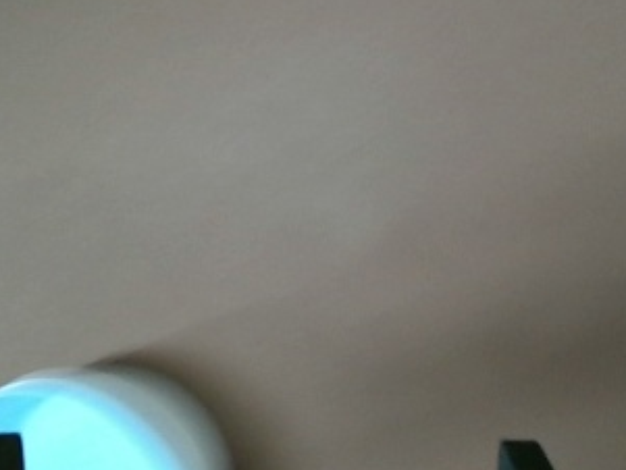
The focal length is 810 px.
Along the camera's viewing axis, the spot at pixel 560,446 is thirteen inches out.
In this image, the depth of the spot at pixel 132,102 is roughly fourteen inches.
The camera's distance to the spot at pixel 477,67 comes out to twelve inches.
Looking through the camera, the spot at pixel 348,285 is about thirteen inches away.
